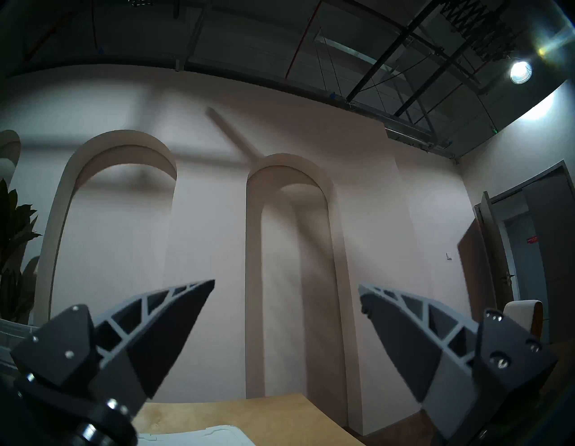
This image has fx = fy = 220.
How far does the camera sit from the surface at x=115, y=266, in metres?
About 1.306 m.
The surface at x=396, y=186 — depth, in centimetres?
About 223.9 cm.
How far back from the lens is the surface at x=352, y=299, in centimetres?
About 159.1 cm.
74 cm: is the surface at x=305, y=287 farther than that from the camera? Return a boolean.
True
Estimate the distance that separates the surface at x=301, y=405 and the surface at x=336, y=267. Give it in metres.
About 1.432 m.
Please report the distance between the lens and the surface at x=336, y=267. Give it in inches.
About 71.9 in.
